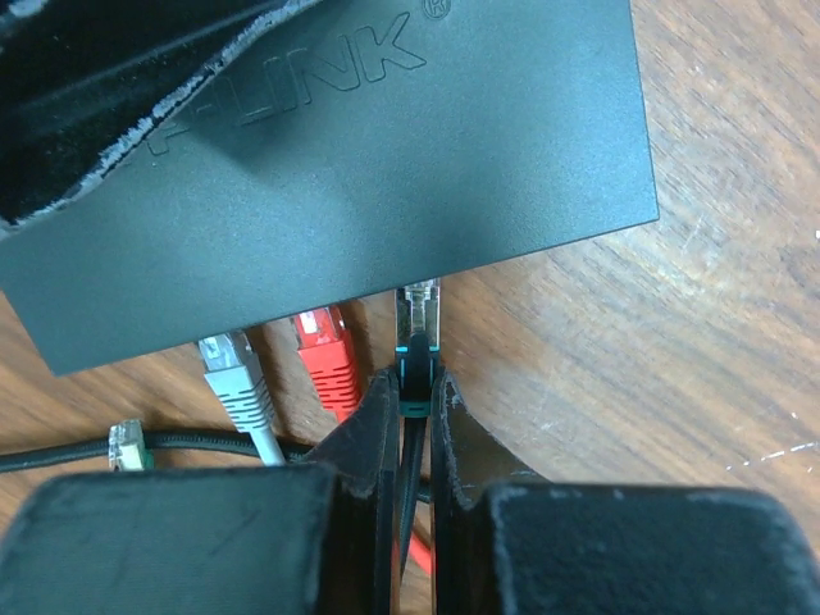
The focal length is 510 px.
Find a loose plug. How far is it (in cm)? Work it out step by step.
Pixel: (126, 443)
Opposite edges: (109, 450), (144, 443)
Apparent size = sqrt((144 - 109)^2 + (450 - 443)^2) = 36 px
Physical size ≈ 1.1 cm
Depth = focal length * physical size / apparent size = 510 * 1.1 / 36 = 15.6 cm
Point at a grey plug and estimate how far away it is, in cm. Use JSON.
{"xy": [232, 368], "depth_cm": 14.0}
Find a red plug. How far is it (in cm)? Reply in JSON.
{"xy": [326, 352], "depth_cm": 13.8}
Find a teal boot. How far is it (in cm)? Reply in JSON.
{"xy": [418, 358], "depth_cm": 13.4}
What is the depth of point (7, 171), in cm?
6.7
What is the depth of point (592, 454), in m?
0.159
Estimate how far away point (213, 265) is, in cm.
11.7
